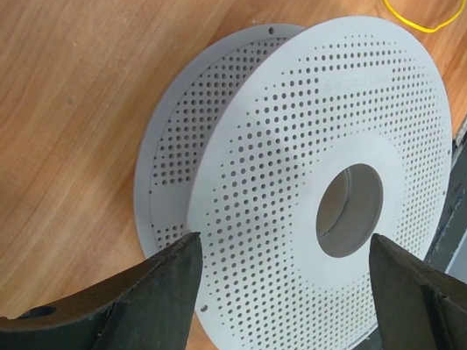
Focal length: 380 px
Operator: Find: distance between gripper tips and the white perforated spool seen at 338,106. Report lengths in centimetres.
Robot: 7.2
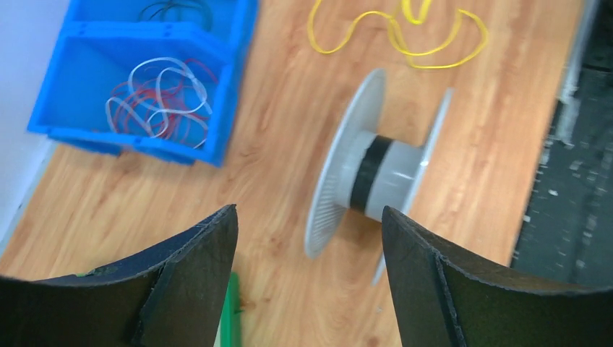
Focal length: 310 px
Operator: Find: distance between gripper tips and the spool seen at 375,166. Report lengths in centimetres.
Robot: 14.6
